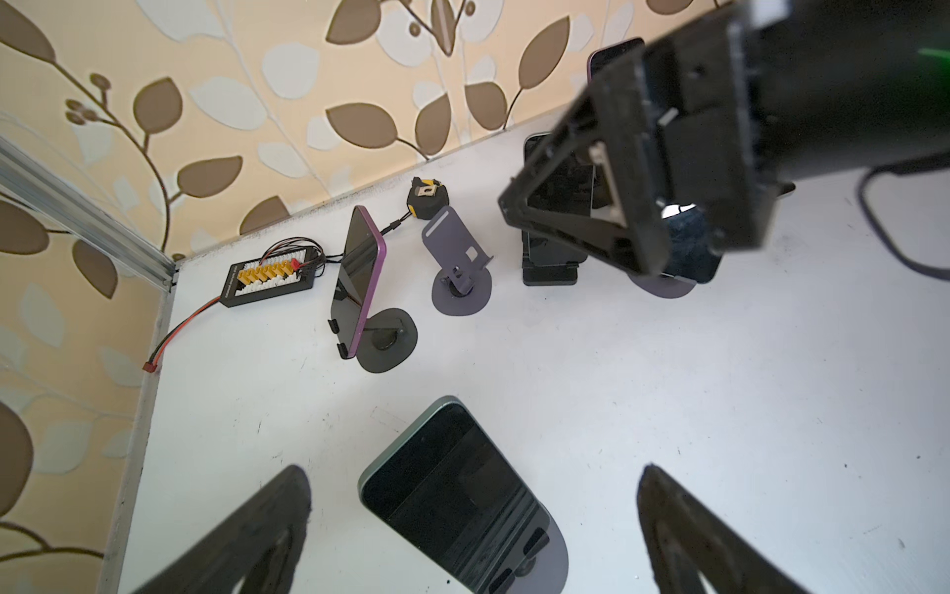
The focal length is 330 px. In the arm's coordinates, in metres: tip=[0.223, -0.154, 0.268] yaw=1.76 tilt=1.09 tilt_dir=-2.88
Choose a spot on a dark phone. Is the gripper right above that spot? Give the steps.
Dark phone: at (442, 483)
Going straight down, the gripper lands at: (502, 522)
Gap right in the picture ≈ -0.032 m
Gap up in the picture ≈ 0.016 m
Picture right, in the arm's axes = (cos(yaw), sin(yaw)) = (cos(1.76), sin(1.76)) = (-0.188, 0.982)
Picture up, in the arm's axes = (-sin(yaw), cos(yaw)) = (-0.982, -0.188)
Move = gap right × picture right + gap up × picture up = -0.032 × (-0.188, 0.982) + 0.016 × (-0.982, -0.188) = (-0.010, -0.034) m
Goal = tip + move = (0.223, -0.154) + (-0.010, -0.034) = (0.213, -0.188) m
Distance to move = √((-0.010)² + (-0.034)²) = 0.035 m
Lined up (within 0.02 m)? 0.035 ≥ 0.02, so no
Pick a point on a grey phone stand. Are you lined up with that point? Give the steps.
Grey phone stand: at (549, 561)
Going straight down, the gripper lands at: (502, 522)
Gap right in the picture ≈ 0.035 m
Gap up in the picture ≈ -0.022 m
Picture right, in the arm's axes = (cos(yaw), sin(yaw)) = (cos(1.76), sin(1.76)) = (-0.188, 0.982)
Picture up, in the arm's axes = (-sin(yaw), cos(yaw)) = (-0.982, -0.188)
Move = gap right × picture right + gap up × picture up = 0.035 × (-0.188, 0.982) + (-0.022) × (-0.982, -0.188) = (0.015, 0.039) m
Goal = tip + move = (0.223, -0.154) + (0.015, 0.039) = (0.238, -0.115) m
Distance to move = √(0.015² + 0.039²) = 0.042 m
Lined up (within 0.02 m)? 0.042 ≥ 0.02, so no
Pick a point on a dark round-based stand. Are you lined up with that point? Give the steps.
Dark round-based stand: at (385, 339)
Going straight down, the gripper lands at: (502, 522)
Gap right in the picture ≈ -0.145 m
Gap up in the picture ≈ 0.192 m
Picture right, in the arm's axes = (cos(yaw), sin(yaw)) = (cos(1.76), sin(1.76)) = (-0.188, 0.982)
Picture up, in the arm's axes = (-sin(yaw), cos(yaw)) = (-0.982, -0.188)
Move = gap right × picture right + gap up × picture up = -0.145 × (-0.188, 0.982) + 0.192 × (-0.982, -0.188) = (-0.161, -0.178) m
Goal = tip + move = (0.223, -0.154) + (-0.161, -0.178) = (0.062, -0.332) m
Distance to move = √((-0.161)² + (-0.178)²) = 0.240 m
Lined up (within 0.02 m)? 0.240 ≥ 0.02, so no
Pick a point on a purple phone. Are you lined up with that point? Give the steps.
Purple phone: at (357, 287)
Going straight down, the gripper lands at: (502, 522)
Gap right in the picture ≈ -0.133 m
Gap up in the picture ≈ 0.186 m
Picture right, in the arm's axes = (cos(yaw), sin(yaw)) = (cos(1.76), sin(1.76)) = (-0.188, 0.982)
Picture up, in the arm's axes = (-sin(yaw), cos(yaw)) = (-0.982, -0.188)
Move = gap right × picture right + gap up × picture up = -0.133 × (-0.188, 0.982) + 0.186 × (-0.982, -0.188) = (-0.158, -0.166) m
Goal = tip + move = (0.223, -0.154) + (-0.158, -0.166) = (0.065, -0.320) m
Distance to move = √((-0.158)² + (-0.166)²) = 0.229 m
Lined up (within 0.02 m)? 0.229 ≥ 0.02, so no
